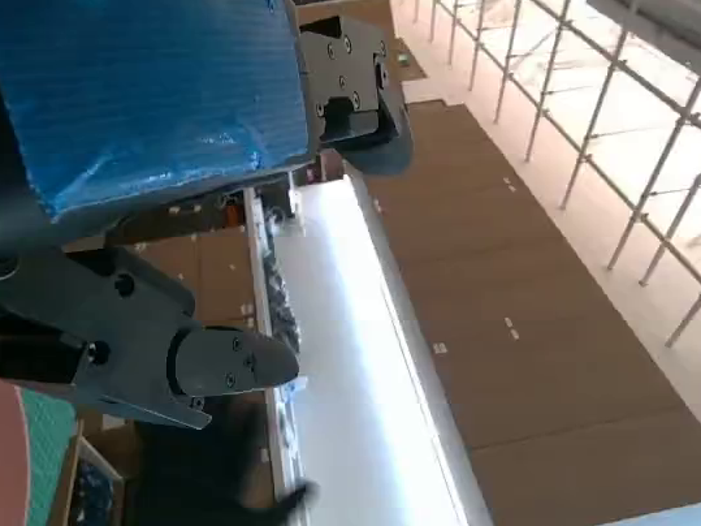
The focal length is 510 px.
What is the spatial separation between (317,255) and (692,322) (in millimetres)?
1898

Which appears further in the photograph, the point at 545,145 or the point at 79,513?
the point at 545,145

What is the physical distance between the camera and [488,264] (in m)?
2.33

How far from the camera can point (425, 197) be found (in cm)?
270.1

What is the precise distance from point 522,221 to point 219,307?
4.936ft

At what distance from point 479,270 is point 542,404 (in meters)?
0.68

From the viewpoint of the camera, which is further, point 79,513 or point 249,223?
point 249,223

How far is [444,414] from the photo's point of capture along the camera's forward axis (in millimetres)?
1889

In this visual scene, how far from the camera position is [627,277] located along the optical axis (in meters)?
2.66

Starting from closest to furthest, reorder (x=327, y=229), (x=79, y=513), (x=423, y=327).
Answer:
(x=79, y=513), (x=423, y=327), (x=327, y=229)

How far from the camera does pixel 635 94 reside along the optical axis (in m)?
3.35

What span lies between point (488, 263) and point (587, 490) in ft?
3.37

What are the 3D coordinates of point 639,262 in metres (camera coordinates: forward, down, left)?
(2.720, -0.001, -1.501)

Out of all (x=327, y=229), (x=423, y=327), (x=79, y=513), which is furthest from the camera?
(x=327, y=229)

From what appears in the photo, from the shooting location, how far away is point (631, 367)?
1913 millimetres

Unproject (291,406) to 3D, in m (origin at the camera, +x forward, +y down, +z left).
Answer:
(2.257, 0.646, 0.264)

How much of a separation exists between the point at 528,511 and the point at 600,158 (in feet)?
7.63

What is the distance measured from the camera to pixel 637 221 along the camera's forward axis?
283.9cm

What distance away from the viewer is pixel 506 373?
1940 millimetres

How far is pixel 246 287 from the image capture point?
246.5 centimetres

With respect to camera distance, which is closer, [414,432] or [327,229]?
[414,432]

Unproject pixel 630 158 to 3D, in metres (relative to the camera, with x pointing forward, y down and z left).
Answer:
(3.102, -0.616, -1.647)

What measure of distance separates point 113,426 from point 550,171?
2863 millimetres
